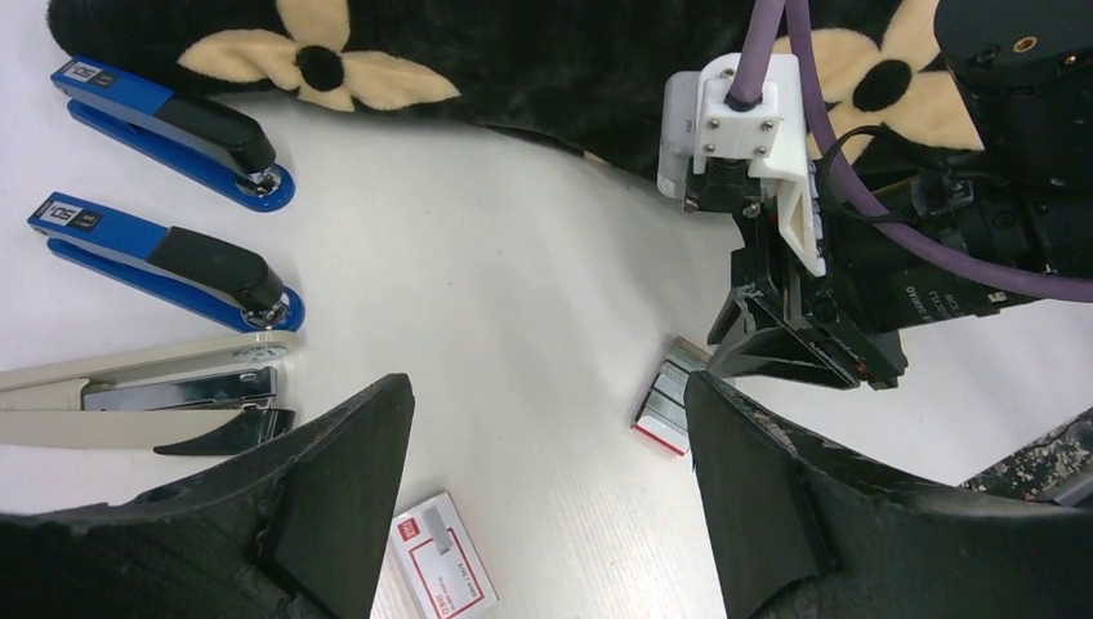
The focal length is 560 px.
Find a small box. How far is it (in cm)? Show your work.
Position in the image: (431, 540)
Endpoints: (407, 579), (474, 548)
Span in the image = √((474 − 407)² + (579 − 548)²) = 74 px
True span ≈ 3.9 cm
Depth = focal length × true span / span in the image = 560 × 3.9 / 74 = 29.5 cm
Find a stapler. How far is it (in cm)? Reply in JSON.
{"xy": [203, 138], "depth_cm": 32.4}
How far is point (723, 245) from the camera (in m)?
0.44
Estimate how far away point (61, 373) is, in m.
0.29
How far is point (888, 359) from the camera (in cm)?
22.4
